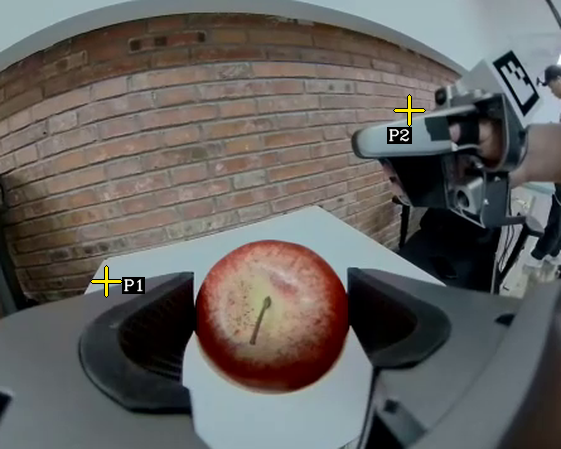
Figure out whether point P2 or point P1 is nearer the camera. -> Point P1
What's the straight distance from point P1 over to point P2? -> 142.7 cm
